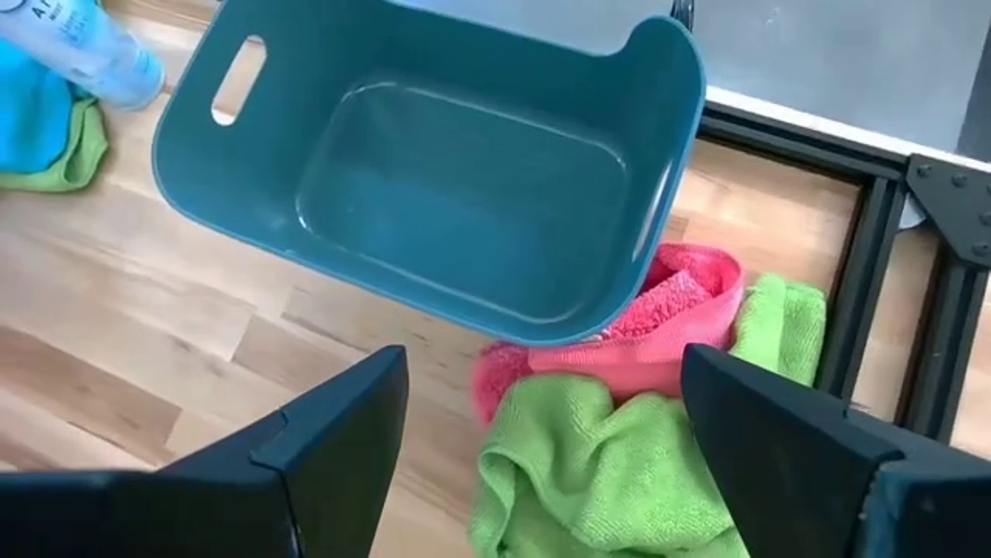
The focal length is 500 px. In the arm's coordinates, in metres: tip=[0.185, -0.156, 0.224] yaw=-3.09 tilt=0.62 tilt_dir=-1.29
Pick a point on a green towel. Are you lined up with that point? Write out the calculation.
Green towel: at (596, 464)
Going straight down, the gripper lands at: (574, 388)
Gap right in the picture ≈ 0.012 m
Gap up in the picture ≈ -0.041 m
Picture right, in the arm's axes = (cos(yaw), sin(yaw)) = (cos(-3.09), sin(-3.09)) = (-0.999, -0.052)
Picture up, in the arm's axes = (-sin(yaw), cos(yaw)) = (0.052, -0.999)
Move = gap right · picture right + gap up · picture up = 0.012 · (-0.999, -0.052) + (-0.041) · (0.052, -0.999) = (-0.014, 0.040) m
Target = tip + move = (0.185, -0.156) + (-0.014, 0.040) = (0.171, -0.116) m
Distance to move = √((-0.014)² + 0.040²) = 0.042 m
Lined up (within 0.02 m)? 0.042 ≥ 0.02, so no
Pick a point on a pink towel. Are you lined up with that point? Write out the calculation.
Pink towel: at (680, 303)
Going straight down, the gripper lands at: (574, 388)
Gap right in the picture ≈ 0.064 m
Gap up in the picture ≈ 0.049 m
Picture right, in the arm's axes = (cos(yaw), sin(yaw)) = (cos(-3.09), sin(-3.09)) = (-0.999, -0.052)
Picture up, in the arm's axes = (-sin(yaw), cos(yaw)) = (0.052, -0.999)
Move = gap right · picture right + gap up · picture up = 0.064 · (-0.999, -0.052) + 0.049 · (0.052, -0.999) = (-0.061, -0.052) m
Target = tip + move = (0.185, -0.156) + (-0.061, -0.052) = (0.124, -0.208) m
Distance to move = √((-0.061)² + (-0.052)²) = 0.080 m
Lined up (within 0.02 m)? 0.080 ≥ 0.02, so no
